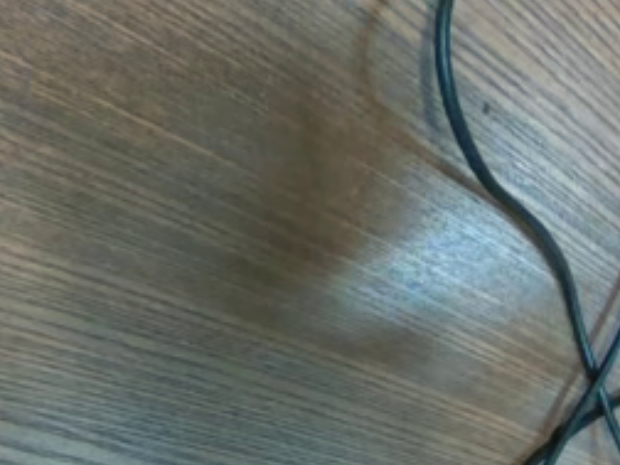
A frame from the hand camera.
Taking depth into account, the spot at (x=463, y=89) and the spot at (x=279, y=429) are 10cm apart.
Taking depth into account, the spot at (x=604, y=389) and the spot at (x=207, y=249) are 17cm apart.
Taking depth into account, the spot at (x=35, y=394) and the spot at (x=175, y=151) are 6cm apart.
